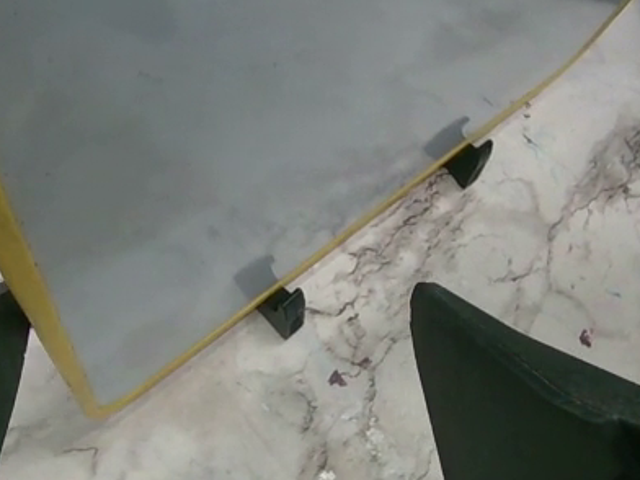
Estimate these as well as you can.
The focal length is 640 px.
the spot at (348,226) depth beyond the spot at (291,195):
0.106 meters.
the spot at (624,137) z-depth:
0.431 meters.
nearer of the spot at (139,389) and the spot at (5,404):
The spot at (5,404).
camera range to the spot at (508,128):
0.400 meters.
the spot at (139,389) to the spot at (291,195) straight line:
0.114 meters.
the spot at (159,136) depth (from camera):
0.116 meters.
